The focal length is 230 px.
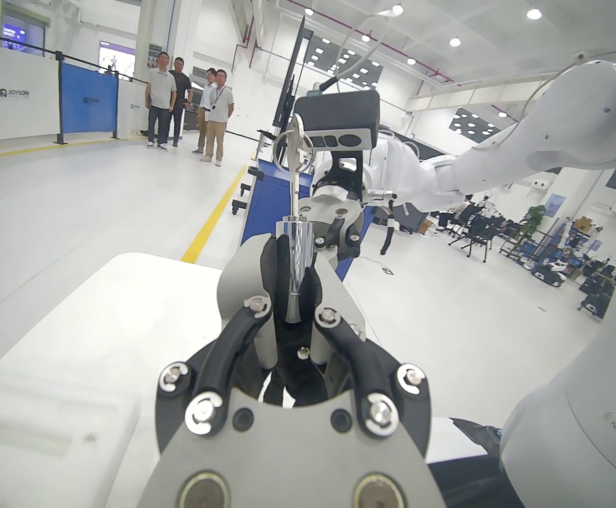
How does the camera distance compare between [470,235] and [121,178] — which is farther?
[470,235]

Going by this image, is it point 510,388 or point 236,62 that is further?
point 236,62

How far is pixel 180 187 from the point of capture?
2827 mm

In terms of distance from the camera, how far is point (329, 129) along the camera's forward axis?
171 millimetres

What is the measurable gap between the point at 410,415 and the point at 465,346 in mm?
2292

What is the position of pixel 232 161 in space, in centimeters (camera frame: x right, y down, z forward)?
(-138.0, -211.9, 504.2)

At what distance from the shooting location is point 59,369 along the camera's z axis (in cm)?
29.8

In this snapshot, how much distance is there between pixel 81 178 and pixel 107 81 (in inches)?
96.51

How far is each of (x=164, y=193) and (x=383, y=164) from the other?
279.2cm

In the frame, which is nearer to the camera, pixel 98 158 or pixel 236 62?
pixel 98 158

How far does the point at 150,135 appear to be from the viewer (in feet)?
13.925

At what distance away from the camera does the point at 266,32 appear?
5513 mm

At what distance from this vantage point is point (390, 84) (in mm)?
5854

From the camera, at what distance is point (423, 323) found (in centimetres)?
191.0

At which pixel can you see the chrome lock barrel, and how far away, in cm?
(294, 240), 11.2 cm

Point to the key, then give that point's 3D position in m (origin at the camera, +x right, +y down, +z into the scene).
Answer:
(294, 158), at (0.000, -0.052, 0.119)

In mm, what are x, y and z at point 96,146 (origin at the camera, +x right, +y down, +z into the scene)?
(-2971, -1666, 3266)

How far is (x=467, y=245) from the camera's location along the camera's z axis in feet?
15.740

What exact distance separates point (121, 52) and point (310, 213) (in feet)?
20.653
